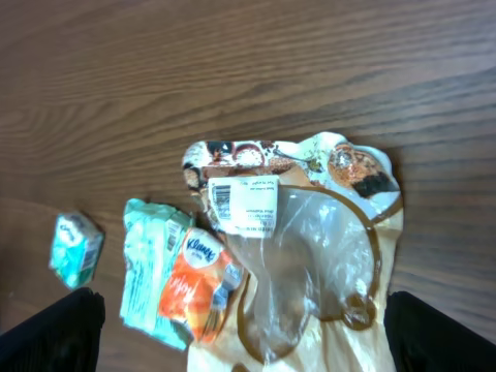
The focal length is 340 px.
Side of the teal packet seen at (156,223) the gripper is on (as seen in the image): right
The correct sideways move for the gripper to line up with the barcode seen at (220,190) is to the left.
